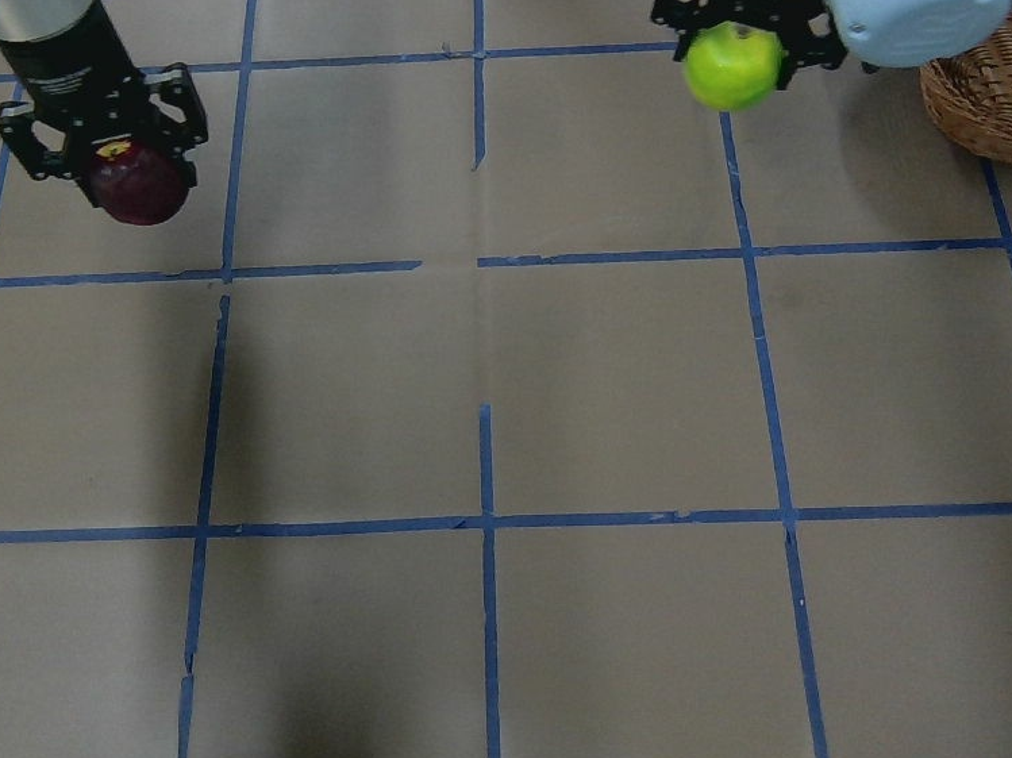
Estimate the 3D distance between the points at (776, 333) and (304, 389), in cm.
42.3
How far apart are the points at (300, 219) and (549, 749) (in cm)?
50.9
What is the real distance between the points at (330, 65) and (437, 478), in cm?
45.0
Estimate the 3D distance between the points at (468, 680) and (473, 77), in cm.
57.4
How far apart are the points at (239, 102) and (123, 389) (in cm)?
32.0
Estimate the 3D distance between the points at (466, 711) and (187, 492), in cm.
29.4
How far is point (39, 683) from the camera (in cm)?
75.0
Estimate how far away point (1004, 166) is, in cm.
89.4
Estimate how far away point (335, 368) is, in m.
0.848
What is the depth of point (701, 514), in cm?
77.8
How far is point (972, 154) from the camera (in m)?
0.894
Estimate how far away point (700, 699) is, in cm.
71.9
